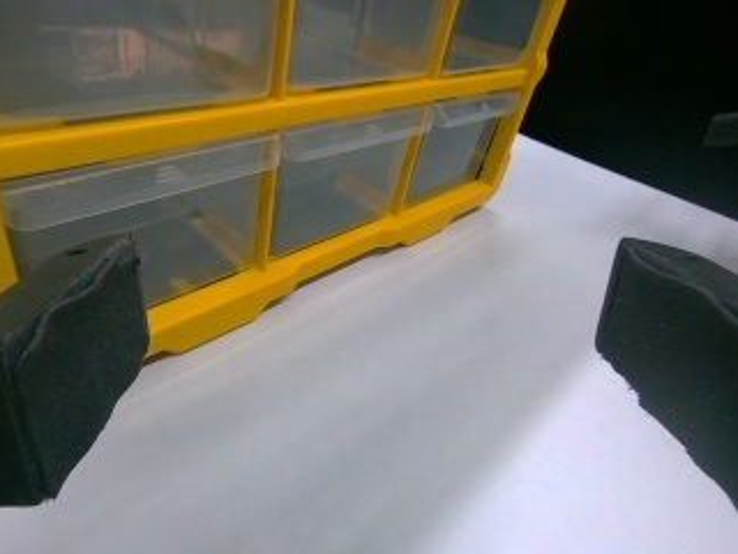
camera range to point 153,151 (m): 0.188
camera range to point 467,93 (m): 0.339
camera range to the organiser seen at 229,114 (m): 0.207
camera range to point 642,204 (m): 0.555
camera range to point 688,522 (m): 0.235
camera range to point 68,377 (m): 0.069
